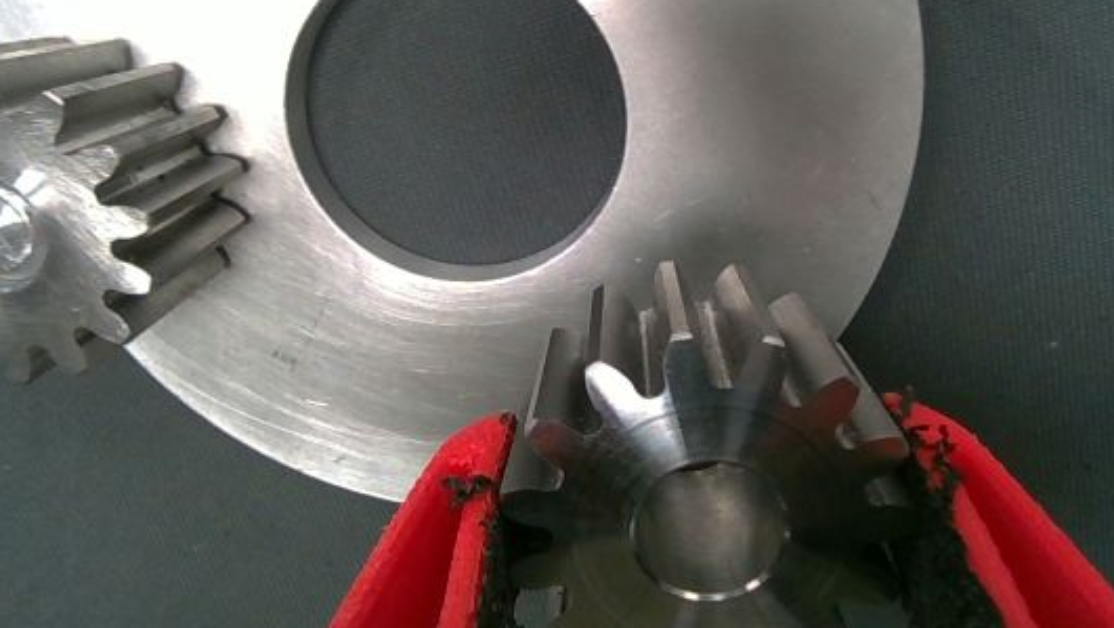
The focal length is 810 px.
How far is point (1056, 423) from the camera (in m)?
0.14
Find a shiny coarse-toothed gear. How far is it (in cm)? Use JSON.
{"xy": [87, 219], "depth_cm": 9.9}
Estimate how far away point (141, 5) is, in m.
0.12
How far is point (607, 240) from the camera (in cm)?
12.8
